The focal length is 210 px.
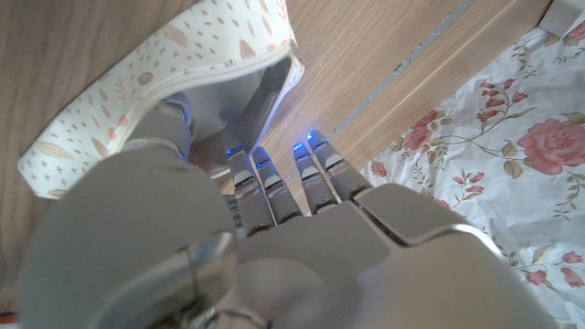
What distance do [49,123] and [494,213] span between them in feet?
1.89

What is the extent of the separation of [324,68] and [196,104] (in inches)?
4.97

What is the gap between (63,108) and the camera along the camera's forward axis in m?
0.13

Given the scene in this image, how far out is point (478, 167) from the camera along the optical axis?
38.4cm

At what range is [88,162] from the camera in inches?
5.11

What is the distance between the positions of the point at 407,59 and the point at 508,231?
332 millimetres

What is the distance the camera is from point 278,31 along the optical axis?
0.394ft

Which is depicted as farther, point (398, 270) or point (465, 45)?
point (465, 45)

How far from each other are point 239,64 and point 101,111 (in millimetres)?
85

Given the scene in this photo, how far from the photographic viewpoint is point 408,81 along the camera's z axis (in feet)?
1.01

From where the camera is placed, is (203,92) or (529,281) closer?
(203,92)

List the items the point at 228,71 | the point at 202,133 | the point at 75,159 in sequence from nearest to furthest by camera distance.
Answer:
the point at 228,71
the point at 75,159
the point at 202,133

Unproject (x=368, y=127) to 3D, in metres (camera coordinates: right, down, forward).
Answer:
(0.144, -0.068, 0.365)

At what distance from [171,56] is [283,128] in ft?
0.52

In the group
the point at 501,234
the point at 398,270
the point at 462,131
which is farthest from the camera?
the point at 462,131

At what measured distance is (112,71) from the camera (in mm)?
119

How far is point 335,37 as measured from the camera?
7.24 inches

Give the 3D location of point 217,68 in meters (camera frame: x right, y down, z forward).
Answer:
(-0.036, -0.047, 0.105)

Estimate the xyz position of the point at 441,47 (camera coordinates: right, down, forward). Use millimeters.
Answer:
(212, -154, 282)

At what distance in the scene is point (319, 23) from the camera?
16.6 centimetres

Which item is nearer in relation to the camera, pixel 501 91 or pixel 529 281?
pixel 529 281

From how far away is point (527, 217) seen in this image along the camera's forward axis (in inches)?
13.27

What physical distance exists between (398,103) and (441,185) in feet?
0.64
